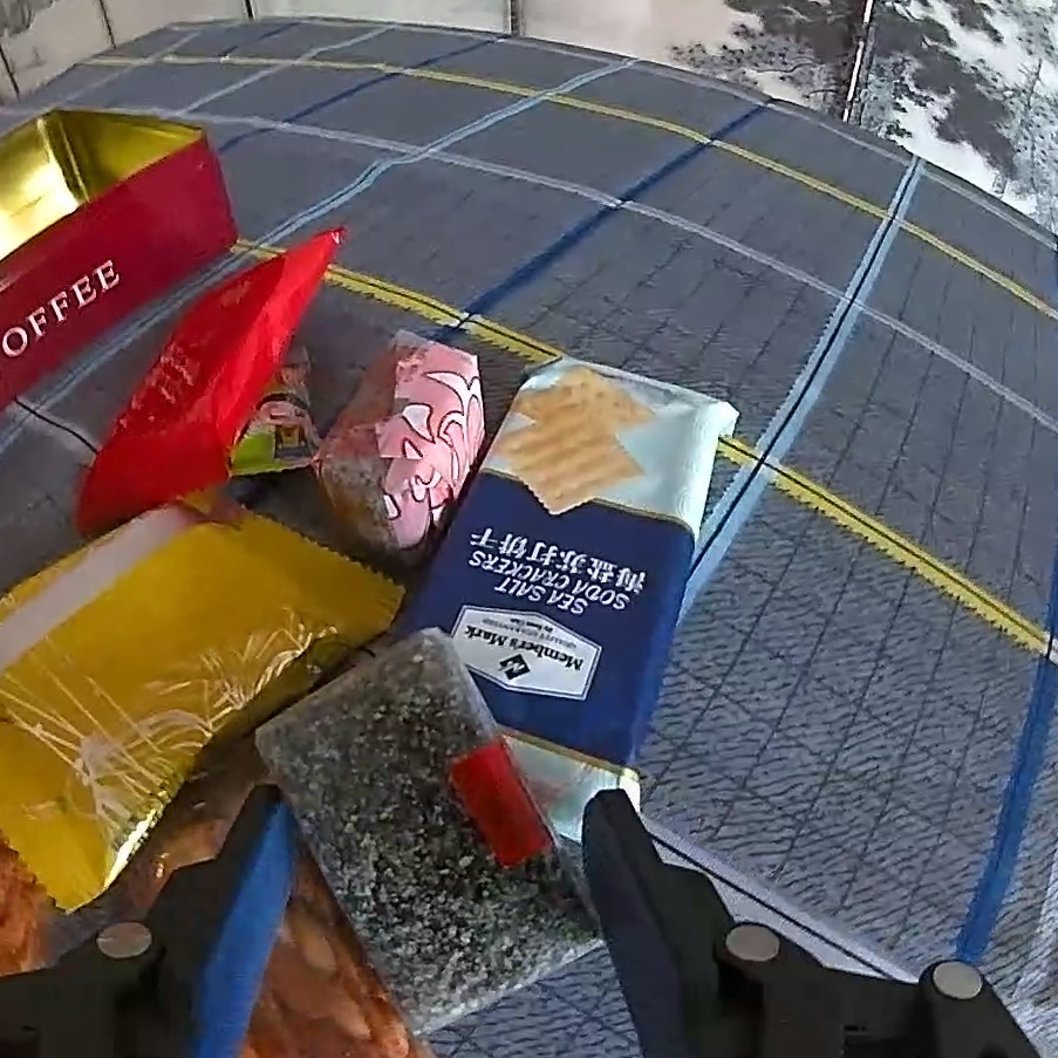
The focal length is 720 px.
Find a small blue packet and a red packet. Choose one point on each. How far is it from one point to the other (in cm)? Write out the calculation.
Small blue packet: pixel (570, 544), depth ≈ 15.5 cm
Red packet: pixel (186, 416), depth ≈ 16.4 cm
Difference in the image plane ≈ 9.6 cm
Depth difference = 16.4 − 15.5 = 0.9 cm
Total distance = √(difference in the image plane² + depth difference²) = √(9.6² + 0.9²) = 9.6 cm
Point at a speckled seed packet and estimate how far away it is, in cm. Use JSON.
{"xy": [452, 925], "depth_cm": 9.6}
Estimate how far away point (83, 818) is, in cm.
12.1
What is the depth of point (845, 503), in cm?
17.7
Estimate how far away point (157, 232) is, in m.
0.227
